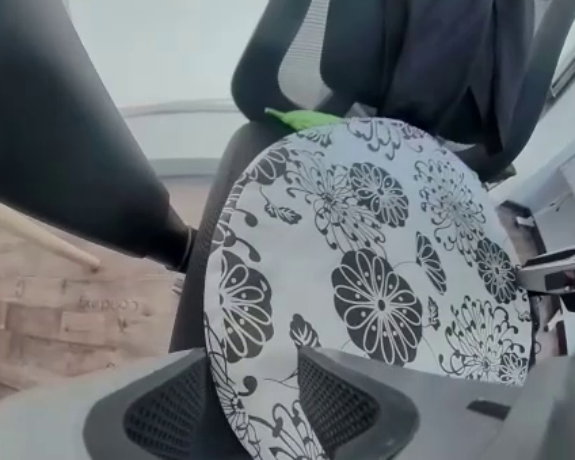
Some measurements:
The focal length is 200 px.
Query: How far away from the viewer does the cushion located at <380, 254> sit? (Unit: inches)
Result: Approx. 7.1 inches
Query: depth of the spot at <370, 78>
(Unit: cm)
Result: Approx. 21.6 centimeters
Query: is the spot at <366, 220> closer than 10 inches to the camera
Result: Yes
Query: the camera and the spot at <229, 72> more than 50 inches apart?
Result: No
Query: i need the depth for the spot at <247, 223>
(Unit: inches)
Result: Approx. 5.4 inches
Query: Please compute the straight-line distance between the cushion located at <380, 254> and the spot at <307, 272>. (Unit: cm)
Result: Approx. 8.0 centimeters
